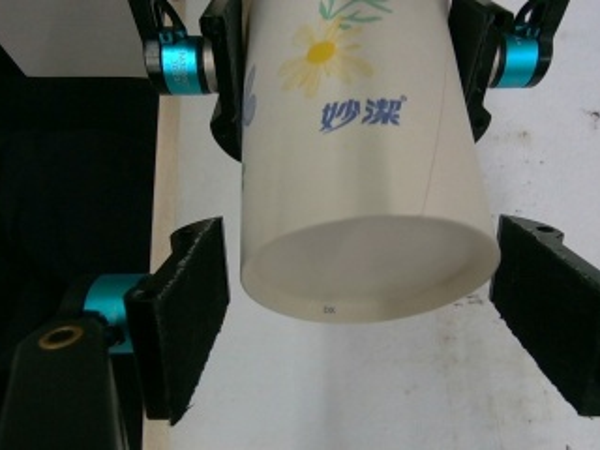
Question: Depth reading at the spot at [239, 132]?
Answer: around 121 millimetres

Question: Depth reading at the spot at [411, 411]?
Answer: around 204 millimetres

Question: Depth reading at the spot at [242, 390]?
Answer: around 208 millimetres

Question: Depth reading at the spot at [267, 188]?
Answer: around 71 millimetres

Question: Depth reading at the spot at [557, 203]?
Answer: around 233 millimetres

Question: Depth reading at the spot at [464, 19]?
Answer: around 106 millimetres

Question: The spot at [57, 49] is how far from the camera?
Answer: around 1006 millimetres

